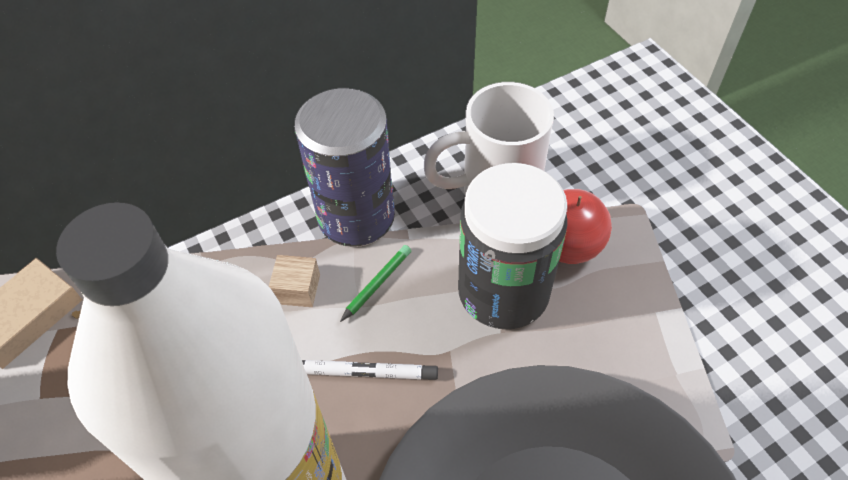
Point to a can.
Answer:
(347,165)

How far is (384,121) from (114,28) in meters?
0.459

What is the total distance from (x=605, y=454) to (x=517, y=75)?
139.7cm

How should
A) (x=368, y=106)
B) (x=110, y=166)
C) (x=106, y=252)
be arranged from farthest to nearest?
(x=110, y=166) > (x=368, y=106) > (x=106, y=252)

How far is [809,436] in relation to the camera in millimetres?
505

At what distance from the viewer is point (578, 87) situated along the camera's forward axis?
27.75 inches

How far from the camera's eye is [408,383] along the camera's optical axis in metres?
0.532

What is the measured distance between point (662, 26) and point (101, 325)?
1677 mm

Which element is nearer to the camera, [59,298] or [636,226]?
[59,298]

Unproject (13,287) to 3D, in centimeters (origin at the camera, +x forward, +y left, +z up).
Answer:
(56.1, 31.9, -3.7)

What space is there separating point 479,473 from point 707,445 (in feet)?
0.498

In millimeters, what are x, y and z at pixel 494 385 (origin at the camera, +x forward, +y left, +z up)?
(507, -49, -102)

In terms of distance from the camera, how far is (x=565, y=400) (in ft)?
1.659

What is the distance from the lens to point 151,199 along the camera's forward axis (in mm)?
1027

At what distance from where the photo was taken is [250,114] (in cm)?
100.5

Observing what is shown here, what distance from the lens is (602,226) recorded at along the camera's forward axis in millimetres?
551

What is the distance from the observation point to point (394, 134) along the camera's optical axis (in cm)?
119.4

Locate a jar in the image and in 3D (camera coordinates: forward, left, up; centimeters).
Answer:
(510, 244), at (46.0, -5.5, -0.3)

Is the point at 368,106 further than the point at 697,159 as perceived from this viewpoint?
No
